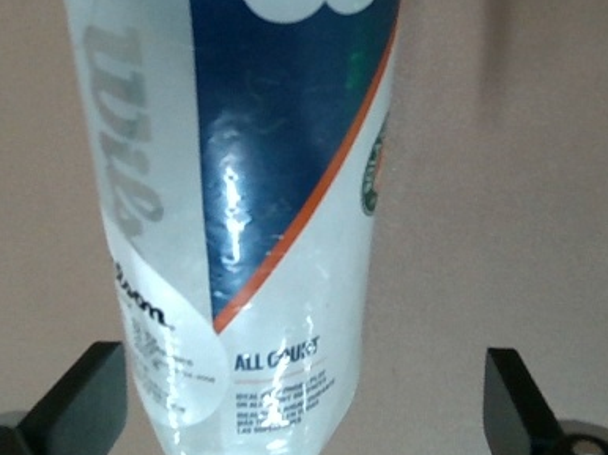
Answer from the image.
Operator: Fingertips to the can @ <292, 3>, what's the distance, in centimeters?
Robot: 11 centimeters
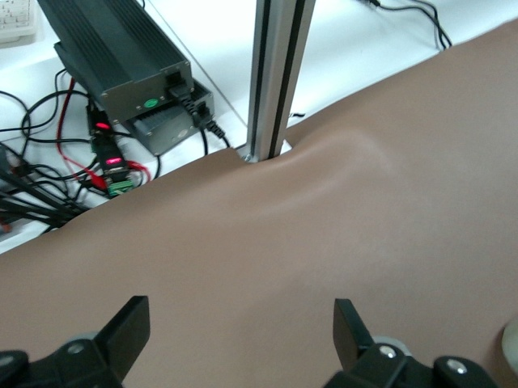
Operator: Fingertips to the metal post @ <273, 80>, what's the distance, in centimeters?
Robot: 24 centimeters
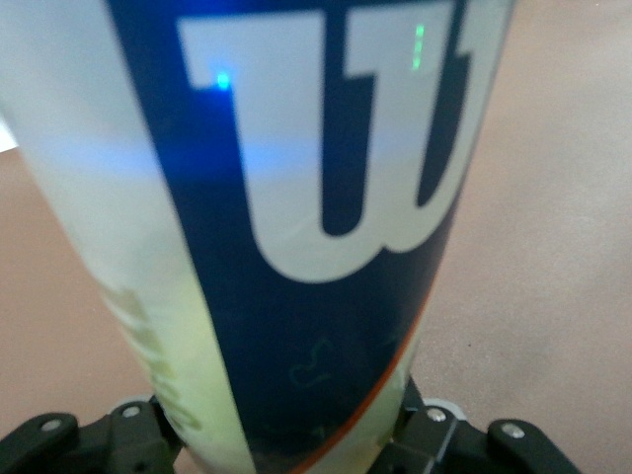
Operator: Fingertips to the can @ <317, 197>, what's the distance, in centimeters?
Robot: 12 centimeters
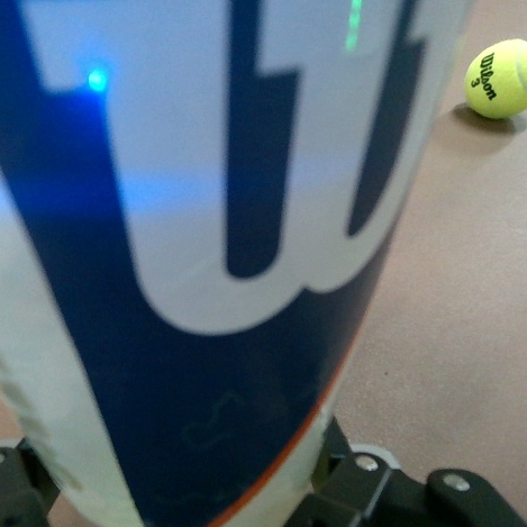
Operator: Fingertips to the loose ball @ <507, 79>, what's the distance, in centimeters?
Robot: 44 centimeters
